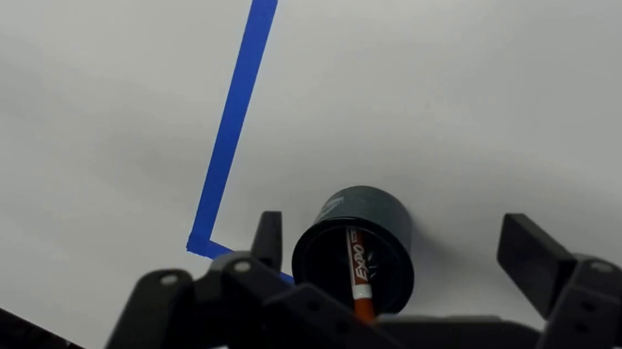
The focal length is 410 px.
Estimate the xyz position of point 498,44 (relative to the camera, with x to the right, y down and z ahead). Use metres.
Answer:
(0.156, -0.109, 0.342)

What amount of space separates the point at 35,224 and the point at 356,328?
1.900ft

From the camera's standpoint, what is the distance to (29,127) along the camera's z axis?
0.483 m

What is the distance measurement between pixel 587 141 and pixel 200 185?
0.377 meters

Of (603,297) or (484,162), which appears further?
(484,162)

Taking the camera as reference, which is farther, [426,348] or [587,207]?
[587,207]

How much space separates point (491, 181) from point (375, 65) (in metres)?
0.152

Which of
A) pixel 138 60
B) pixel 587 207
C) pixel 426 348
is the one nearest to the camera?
pixel 426 348

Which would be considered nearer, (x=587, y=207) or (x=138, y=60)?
(x=587, y=207)

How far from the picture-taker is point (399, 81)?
370mm

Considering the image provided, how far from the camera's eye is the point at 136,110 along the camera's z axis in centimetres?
44.2

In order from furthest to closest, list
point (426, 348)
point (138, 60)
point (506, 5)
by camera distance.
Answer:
point (138, 60), point (506, 5), point (426, 348)

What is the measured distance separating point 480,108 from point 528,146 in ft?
0.181

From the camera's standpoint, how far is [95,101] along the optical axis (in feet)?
1.478

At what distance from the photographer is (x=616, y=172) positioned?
35.2 centimetres

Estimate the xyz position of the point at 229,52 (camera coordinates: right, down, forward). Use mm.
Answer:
(-79, -118, 398)

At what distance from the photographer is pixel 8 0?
43.6 cm

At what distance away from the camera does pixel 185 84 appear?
41.9 cm

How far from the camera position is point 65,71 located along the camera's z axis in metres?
0.447

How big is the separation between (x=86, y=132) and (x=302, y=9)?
28.4cm

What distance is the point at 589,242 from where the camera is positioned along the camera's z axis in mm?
377

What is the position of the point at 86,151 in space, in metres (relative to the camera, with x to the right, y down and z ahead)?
(-0.260, -0.027, 0.475)

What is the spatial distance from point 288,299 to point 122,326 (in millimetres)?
38
